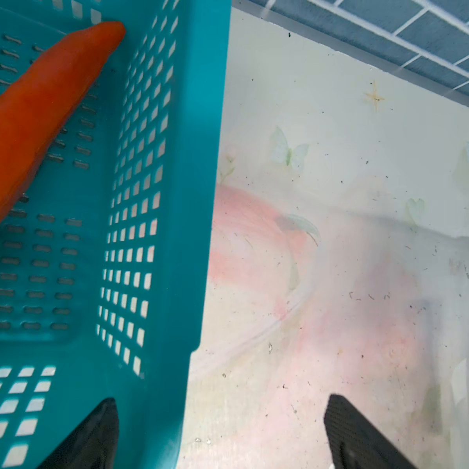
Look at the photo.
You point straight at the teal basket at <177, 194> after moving 1.6 centimetres left and 6.2 centimetres up.
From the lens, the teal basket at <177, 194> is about 10.0 centimetres away.
